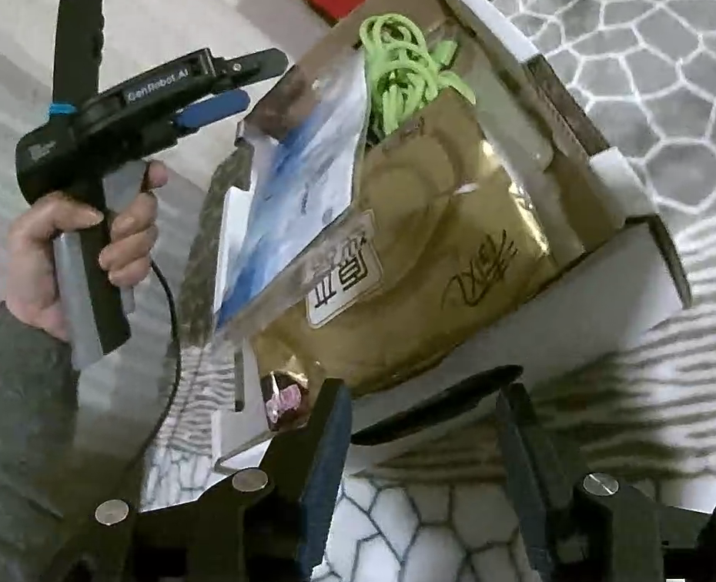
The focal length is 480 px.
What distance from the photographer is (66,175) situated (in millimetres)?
224

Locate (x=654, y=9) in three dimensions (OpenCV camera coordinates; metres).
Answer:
(0.145, -0.143, 0.172)

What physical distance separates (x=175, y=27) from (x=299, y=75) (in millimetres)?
354

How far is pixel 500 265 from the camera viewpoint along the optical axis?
11.8 centimetres

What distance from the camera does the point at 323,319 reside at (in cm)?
16.3

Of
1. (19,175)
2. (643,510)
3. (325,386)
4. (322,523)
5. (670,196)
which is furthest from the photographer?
(19,175)

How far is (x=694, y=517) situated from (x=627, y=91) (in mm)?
178

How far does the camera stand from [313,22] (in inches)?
28.43

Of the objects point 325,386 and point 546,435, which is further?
point 325,386

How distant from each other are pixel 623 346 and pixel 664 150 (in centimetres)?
8.0

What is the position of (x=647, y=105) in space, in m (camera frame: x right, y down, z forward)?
(0.120, -0.079, 0.161)

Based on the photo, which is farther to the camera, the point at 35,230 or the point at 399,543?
the point at 35,230

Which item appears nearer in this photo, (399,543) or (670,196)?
(670,196)

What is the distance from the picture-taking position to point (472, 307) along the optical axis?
122 mm

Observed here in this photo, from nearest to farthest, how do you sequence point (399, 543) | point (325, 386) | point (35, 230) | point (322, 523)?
point (322, 523) < point (325, 386) < point (399, 543) < point (35, 230)

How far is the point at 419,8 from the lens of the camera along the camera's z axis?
0.852 feet

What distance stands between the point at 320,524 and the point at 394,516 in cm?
11.2

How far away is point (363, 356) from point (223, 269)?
5.03 inches

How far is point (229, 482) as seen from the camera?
0.081 meters

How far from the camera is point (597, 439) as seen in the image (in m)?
0.137

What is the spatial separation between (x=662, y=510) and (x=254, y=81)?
11.36 inches

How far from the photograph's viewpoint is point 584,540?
6.5 centimetres

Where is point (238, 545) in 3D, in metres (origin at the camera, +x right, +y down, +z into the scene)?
(-0.020, 0.040, 0.065)
